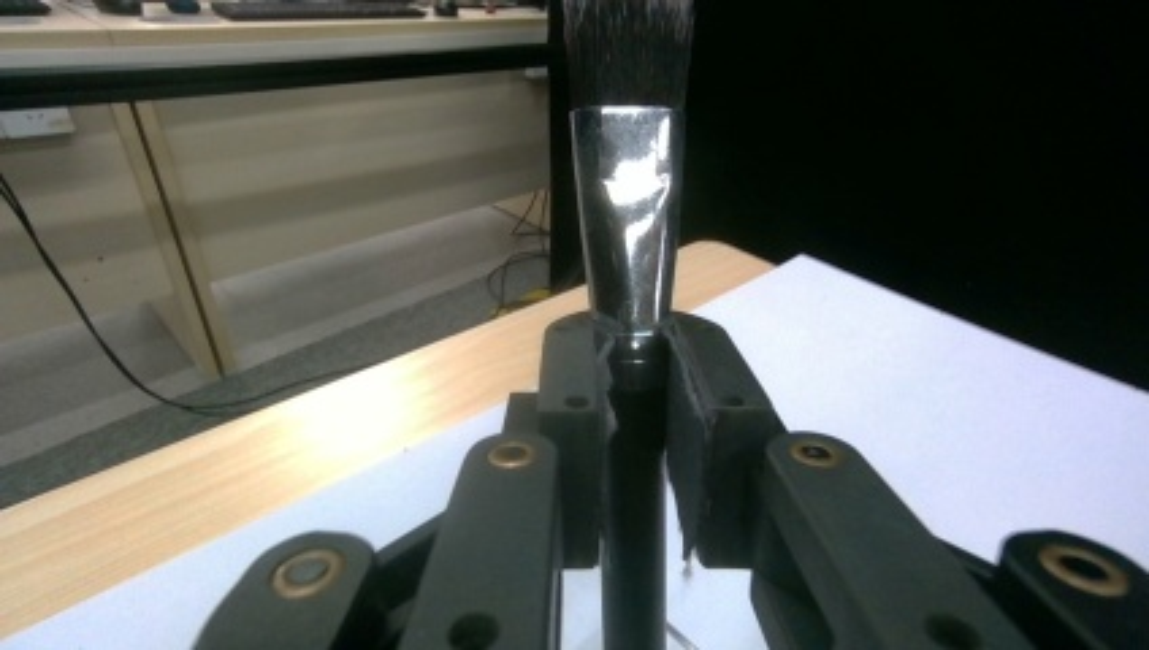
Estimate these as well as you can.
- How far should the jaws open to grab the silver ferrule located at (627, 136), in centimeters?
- 1.4 centimeters
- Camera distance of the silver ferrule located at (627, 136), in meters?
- 0.082 meters
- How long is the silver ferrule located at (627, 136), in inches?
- 1.3 inches
